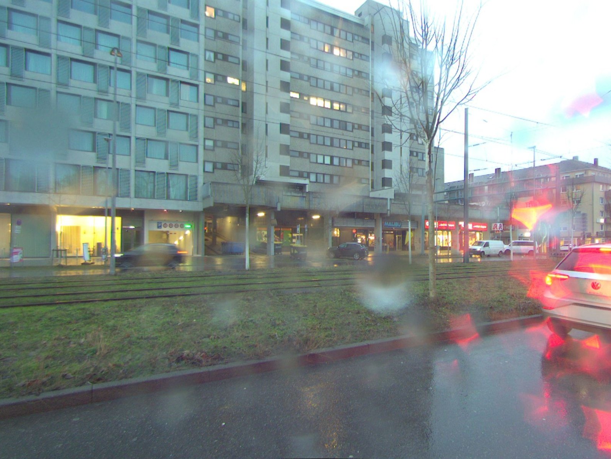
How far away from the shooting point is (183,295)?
27.4 feet

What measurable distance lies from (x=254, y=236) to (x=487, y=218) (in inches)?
1433

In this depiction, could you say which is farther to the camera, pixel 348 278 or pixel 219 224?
pixel 219 224

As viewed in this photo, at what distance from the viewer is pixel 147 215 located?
120 feet

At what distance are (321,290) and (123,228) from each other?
31.8 m

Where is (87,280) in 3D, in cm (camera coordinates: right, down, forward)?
(-627, 142, 1117)

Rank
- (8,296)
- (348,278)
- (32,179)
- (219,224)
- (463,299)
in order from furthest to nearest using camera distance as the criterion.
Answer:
(219,224) → (32,179) → (348,278) → (8,296) → (463,299)

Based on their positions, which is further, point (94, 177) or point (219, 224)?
point (219, 224)

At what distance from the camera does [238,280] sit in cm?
1103

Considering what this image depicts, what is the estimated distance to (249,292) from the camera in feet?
28.0

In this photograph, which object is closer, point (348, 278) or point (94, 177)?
point (348, 278)

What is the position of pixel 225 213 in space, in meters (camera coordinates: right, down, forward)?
(-11.61, -2.21, 55.26)

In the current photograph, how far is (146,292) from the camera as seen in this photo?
865 centimetres

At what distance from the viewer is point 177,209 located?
37.9m

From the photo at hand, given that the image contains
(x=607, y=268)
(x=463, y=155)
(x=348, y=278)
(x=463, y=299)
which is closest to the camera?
(x=607, y=268)

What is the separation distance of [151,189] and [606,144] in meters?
35.1

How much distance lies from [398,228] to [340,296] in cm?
5143

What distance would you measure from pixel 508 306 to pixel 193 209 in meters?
35.0

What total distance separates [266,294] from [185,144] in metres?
32.6

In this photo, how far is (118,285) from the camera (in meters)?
10.0

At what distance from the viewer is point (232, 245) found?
38743mm

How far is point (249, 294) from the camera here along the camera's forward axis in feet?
27.3

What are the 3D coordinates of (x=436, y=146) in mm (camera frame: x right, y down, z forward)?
(2634, -1604, 7445)
